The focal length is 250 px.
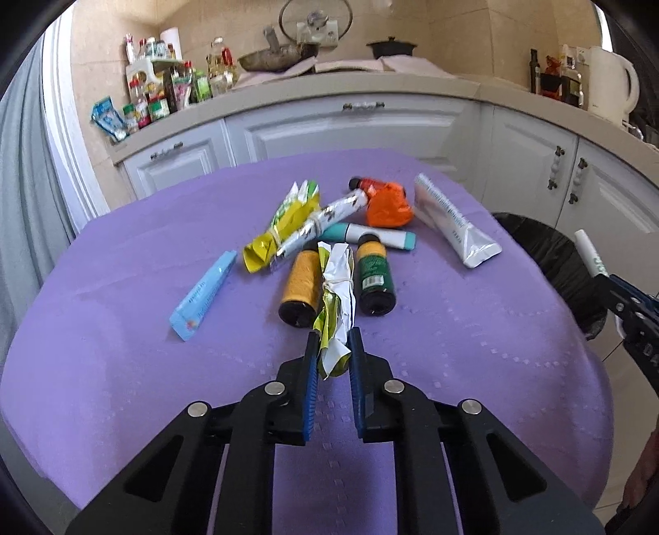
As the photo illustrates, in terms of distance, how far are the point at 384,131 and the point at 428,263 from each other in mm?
631

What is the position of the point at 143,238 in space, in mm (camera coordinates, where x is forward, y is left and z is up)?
(288, 276, 56)

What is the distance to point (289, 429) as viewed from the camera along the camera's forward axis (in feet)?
0.20

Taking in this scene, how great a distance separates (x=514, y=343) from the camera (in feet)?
0.41

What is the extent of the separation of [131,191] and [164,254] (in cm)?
66.9

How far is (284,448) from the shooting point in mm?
102

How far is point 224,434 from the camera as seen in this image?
0.06 m

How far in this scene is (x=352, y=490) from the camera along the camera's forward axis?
8.4 cm

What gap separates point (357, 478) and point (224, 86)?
3.081ft

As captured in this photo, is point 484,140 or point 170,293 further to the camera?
point 484,140

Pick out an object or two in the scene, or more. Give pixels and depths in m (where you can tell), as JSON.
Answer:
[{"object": "purple table", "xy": [124, 371]}, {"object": "white tube", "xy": [453, 222], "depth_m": 0.187}, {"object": "orange wad", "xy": [389, 204], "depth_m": 0.207}, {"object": "yellow-label bottle", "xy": [301, 288], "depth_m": 0.155}, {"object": "green-label bottle", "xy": [374, 276], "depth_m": 0.154}, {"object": "light blue sachet", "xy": [204, 296], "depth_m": 0.170}]

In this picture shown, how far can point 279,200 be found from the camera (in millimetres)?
300

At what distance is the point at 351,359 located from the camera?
0.10 metres

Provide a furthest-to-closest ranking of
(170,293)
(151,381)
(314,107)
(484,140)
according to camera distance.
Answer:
1. (484,140)
2. (314,107)
3. (170,293)
4. (151,381)

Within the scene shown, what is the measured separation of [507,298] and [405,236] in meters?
0.10

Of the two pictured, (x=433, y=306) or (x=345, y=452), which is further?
(x=433, y=306)

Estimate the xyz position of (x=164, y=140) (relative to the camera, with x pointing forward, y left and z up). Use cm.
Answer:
(54.4, 50.2, 40.6)

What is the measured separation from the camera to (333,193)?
298 mm
